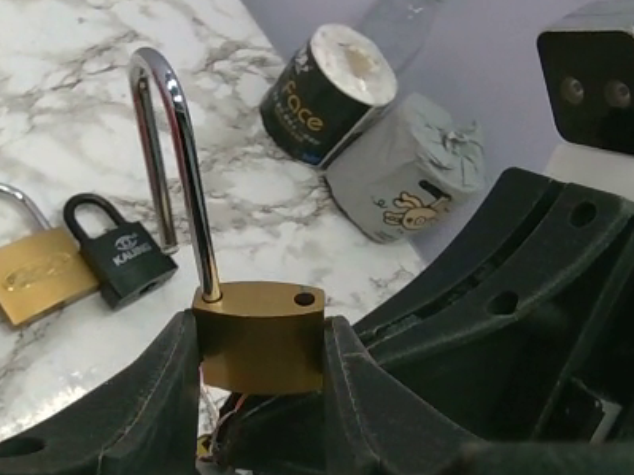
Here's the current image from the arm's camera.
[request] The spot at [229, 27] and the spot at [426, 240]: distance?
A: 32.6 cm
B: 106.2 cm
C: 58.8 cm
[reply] A
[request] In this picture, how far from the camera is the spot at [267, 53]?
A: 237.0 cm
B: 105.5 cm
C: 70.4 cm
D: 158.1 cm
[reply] C
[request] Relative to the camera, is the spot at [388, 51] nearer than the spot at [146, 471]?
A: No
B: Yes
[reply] A
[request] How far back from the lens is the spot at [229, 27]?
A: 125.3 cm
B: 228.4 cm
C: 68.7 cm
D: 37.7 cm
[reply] C
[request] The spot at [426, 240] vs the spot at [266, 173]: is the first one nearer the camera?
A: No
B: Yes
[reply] A
